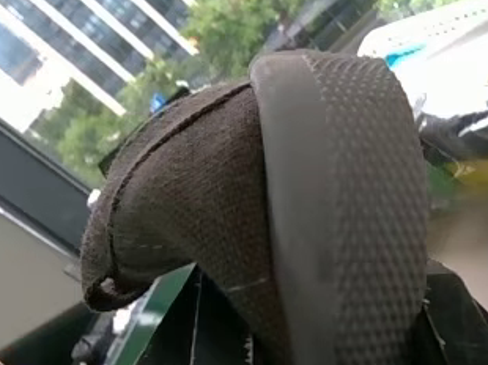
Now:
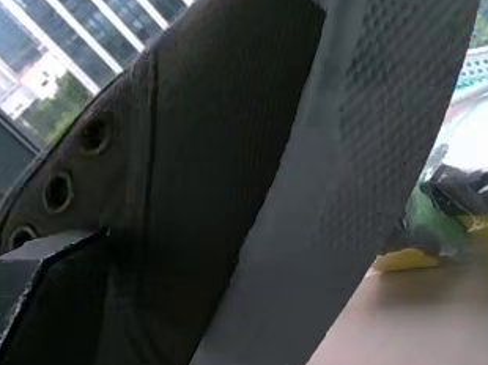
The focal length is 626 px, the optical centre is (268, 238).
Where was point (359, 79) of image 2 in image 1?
moved
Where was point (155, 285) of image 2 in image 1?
moved
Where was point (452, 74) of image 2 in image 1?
moved
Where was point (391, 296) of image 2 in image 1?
hidden
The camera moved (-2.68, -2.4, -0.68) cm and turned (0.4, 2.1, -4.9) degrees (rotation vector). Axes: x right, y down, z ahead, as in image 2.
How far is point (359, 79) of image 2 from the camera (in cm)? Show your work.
In image 1: it moved, so can't triangulate
Depth ≈ 8.8 cm
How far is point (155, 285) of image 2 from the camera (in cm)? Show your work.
In image 1: it moved, so can't triangulate
Depth ≈ 10.5 cm
